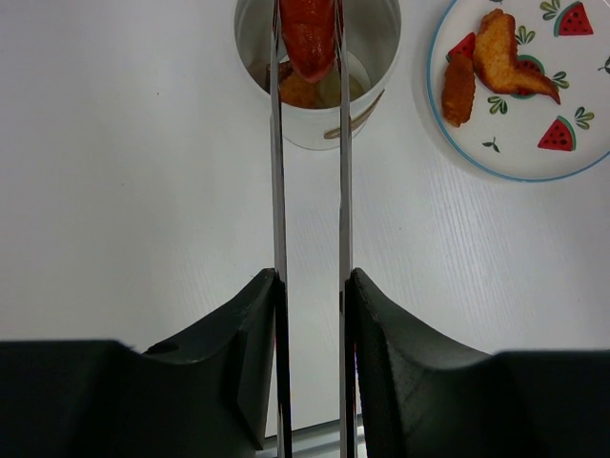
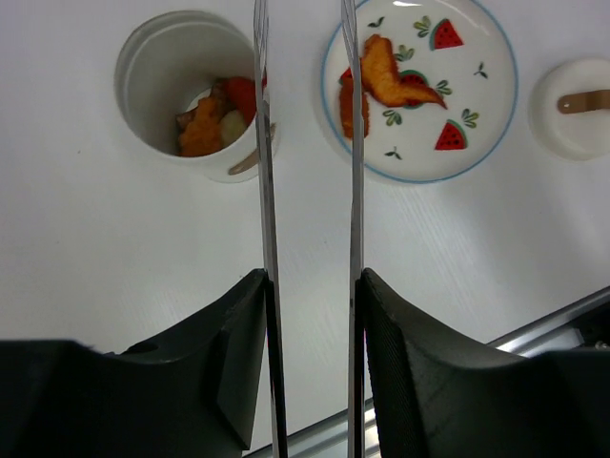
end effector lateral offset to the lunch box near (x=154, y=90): 12.9 cm to the left
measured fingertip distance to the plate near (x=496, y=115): 34.6 cm
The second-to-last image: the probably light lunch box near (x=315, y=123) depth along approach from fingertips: 14.1 cm
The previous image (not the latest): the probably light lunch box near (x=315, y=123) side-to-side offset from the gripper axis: 0.1 cm to the right
